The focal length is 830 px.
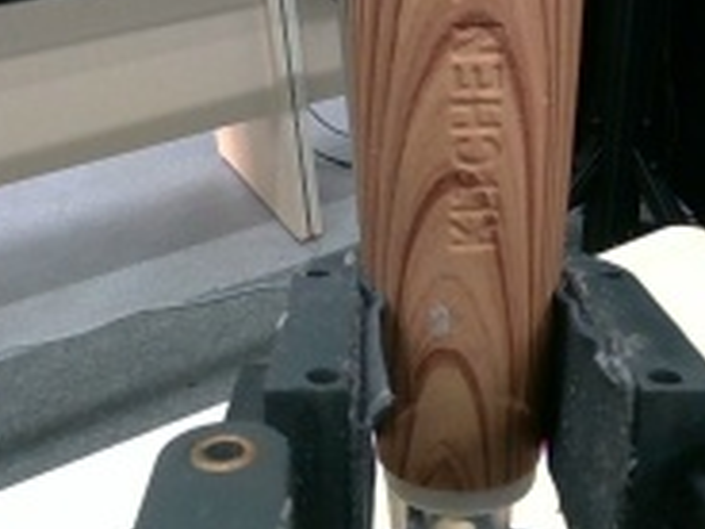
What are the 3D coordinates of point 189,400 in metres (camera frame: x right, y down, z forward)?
(-0.302, 0.254, 1.571)

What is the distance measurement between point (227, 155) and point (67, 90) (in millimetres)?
746

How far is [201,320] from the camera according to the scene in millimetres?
1767

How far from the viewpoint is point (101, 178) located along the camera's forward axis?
234.3 cm

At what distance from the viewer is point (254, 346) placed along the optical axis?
168.7 cm

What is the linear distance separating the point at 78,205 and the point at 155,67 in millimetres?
725

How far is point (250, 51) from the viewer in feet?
5.58

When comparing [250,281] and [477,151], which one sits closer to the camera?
[477,151]

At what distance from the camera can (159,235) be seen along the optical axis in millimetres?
2063

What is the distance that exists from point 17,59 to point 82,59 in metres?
0.11

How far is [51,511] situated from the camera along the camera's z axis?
48.3 centimetres

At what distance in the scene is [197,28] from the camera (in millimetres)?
1628

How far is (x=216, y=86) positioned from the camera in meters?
1.70

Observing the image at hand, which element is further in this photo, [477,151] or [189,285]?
[189,285]

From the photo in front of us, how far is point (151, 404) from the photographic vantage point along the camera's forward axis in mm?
1564

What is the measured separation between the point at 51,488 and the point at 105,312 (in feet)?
4.47

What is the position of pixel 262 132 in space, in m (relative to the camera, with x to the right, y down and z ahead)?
(-0.214, -0.317, 2.006)

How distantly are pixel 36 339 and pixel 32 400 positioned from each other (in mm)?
194

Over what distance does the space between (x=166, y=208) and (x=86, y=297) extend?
39.8cm

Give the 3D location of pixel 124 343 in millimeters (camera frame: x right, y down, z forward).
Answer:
(-464, 160, 1725)
